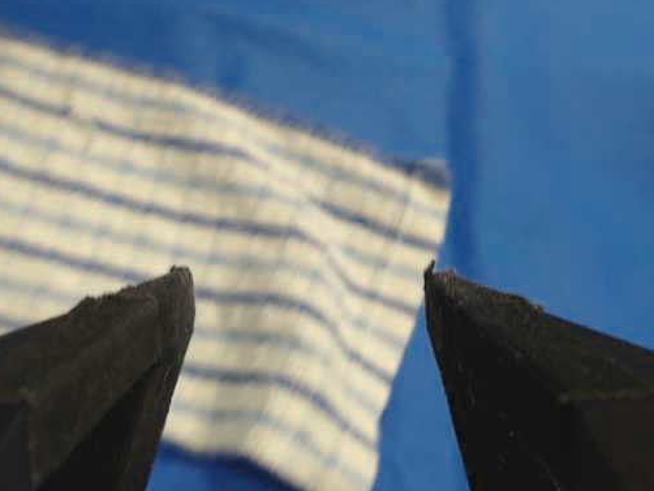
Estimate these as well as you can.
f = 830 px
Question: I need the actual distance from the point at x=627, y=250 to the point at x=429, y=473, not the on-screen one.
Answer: Around 11.6 cm

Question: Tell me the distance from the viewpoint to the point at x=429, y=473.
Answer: Around 27.0 cm

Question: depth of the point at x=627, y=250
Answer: Around 31.3 cm

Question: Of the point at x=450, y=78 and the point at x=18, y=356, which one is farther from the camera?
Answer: The point at x=450, y=78

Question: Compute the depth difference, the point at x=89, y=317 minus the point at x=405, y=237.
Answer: Around -18.0 cm

